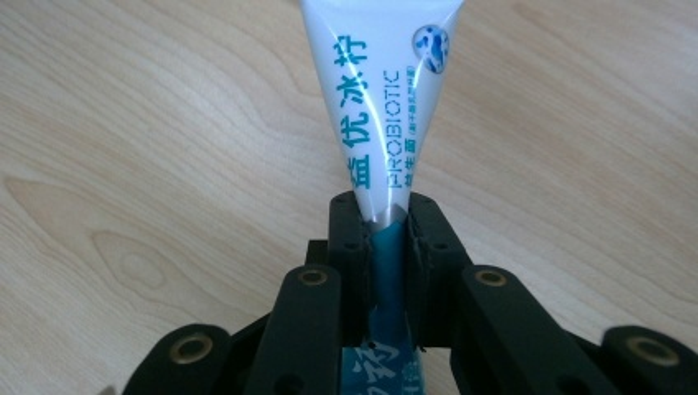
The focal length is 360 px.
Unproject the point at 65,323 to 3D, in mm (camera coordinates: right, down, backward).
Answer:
(-137, 61, -171)

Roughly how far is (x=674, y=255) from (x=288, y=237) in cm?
19.1

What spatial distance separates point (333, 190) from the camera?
183 millimetres

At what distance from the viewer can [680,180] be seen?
0.181m

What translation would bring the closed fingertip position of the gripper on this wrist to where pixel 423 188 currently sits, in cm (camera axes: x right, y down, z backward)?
(3.0, -1.1, -7.0)

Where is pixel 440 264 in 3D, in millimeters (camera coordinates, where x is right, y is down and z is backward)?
(19, 14, -75)

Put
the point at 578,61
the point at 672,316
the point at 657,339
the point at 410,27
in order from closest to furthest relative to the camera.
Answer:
1. the point at 657,339
2. the point at 410,27
3. the point at 672,316
4. the point at 578,61

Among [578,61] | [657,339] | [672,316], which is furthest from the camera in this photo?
[578,61]

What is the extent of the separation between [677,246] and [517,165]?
0.283 feet

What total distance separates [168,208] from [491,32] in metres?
0.196

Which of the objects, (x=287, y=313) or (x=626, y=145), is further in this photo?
(x=626, y=145)

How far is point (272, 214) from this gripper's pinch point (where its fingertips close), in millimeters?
83

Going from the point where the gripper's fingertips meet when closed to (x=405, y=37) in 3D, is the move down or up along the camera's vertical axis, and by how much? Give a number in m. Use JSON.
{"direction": "up", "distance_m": 0.042}

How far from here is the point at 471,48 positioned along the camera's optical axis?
195 millimetres

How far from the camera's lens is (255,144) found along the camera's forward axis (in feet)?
0.613

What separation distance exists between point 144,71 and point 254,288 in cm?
13.5

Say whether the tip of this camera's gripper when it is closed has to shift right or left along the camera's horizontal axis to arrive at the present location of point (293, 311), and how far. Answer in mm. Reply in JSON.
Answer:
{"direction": "left", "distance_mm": 18}

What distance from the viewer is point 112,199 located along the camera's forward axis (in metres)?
0.184

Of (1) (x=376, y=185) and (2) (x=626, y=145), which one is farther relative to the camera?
(2) (x=626, y=145)

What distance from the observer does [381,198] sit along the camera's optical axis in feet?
0.282

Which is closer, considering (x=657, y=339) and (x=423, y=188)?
(x=657, y=339)

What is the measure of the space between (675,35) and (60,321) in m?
0.351

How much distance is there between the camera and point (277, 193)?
0.598 feet

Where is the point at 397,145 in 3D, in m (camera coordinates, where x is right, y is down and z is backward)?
(0.011, -0.012, -0.083)

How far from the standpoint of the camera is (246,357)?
0.208 ft

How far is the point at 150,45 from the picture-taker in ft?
0.653

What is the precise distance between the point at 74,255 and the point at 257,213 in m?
0.094
